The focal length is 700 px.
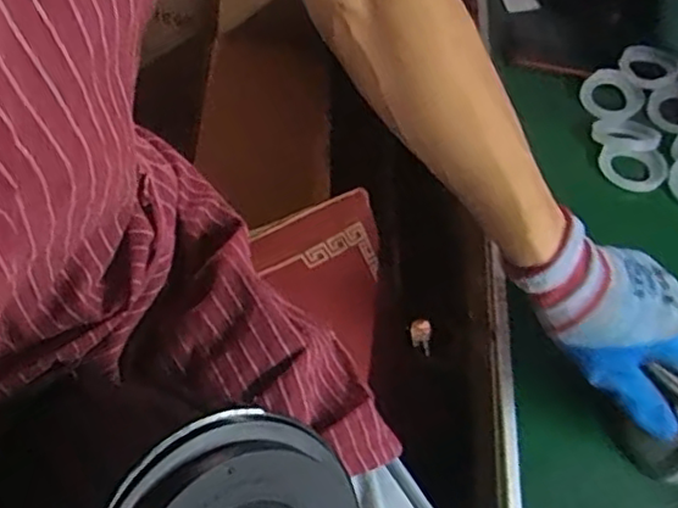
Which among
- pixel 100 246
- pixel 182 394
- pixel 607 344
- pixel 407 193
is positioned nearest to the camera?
pixel 100 246

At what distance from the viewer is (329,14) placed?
1.299ft

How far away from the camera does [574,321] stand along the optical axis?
1.585 feet

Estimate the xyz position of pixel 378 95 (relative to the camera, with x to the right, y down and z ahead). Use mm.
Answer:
(22, -95, 427)

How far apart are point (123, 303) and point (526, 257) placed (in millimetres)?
251

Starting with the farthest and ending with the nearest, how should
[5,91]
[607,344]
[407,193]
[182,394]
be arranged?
[407,193] → [607,344] → [182,394] → [5,91]

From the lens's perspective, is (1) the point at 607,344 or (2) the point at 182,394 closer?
(2) the point at 182,394

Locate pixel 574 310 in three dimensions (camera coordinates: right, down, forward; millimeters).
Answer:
(151, 36, 482)

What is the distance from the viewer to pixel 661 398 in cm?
50.4

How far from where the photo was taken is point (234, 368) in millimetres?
393

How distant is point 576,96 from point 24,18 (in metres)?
0.664

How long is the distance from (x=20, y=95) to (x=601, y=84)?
0.696m

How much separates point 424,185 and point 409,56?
0.601 metres

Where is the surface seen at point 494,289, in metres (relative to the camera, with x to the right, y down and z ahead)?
(0.124, 0.028, 0.595)

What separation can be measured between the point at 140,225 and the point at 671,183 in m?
0.534

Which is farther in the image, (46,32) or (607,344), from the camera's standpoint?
(607,344)

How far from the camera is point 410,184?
3.360 feet

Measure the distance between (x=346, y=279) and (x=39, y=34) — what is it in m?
0.515

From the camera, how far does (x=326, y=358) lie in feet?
1.394

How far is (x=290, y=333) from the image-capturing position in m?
0.397

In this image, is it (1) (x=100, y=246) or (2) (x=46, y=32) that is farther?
(1) (x=100, y=246)

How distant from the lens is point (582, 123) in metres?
0.733

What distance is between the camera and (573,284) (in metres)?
0.480
